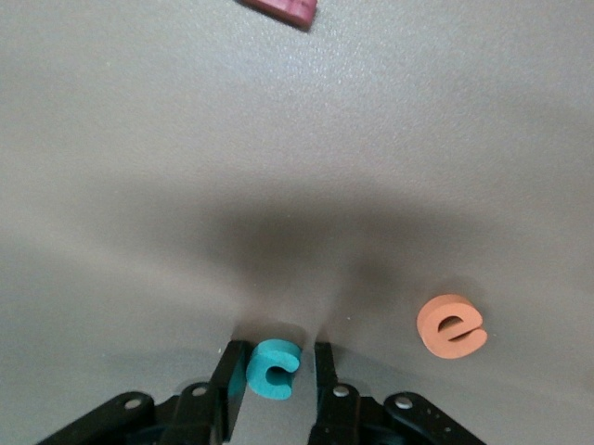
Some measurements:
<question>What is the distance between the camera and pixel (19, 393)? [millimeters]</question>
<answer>165 mm.</answer>
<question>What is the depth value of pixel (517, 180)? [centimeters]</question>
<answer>13.4 cm.</answer>
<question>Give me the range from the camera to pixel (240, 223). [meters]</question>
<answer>0.141 m.</answer>
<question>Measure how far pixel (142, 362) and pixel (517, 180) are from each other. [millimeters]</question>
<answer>172 mm.</answer>
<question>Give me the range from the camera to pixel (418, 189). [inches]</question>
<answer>5.3 in.</answer>
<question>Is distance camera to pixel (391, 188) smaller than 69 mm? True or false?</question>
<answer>False.</answer>
